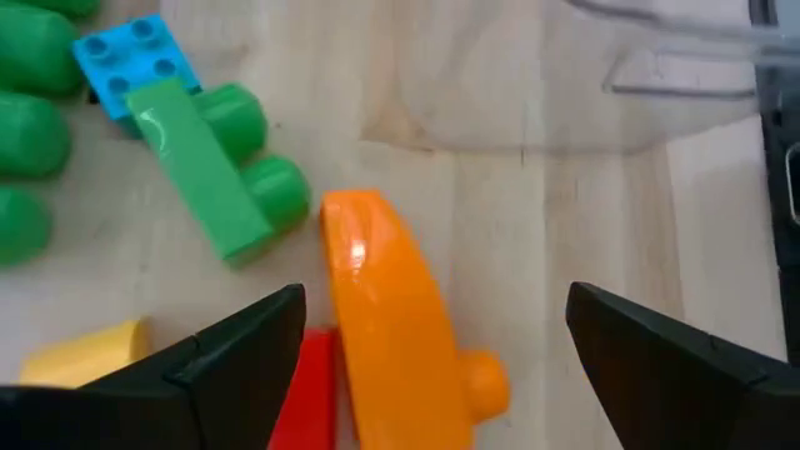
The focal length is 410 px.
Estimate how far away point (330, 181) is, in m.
0.168
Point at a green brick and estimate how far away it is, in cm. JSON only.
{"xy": [225, 169], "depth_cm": 13.0}
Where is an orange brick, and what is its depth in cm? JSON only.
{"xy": [394, 328], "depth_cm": 13.2}
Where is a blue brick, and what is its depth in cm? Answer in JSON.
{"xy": [129, 56], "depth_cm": 13.9}
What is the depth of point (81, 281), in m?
0.142
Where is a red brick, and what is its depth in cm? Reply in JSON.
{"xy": [304, 390], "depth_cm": 12.7}
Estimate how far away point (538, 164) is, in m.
0.192
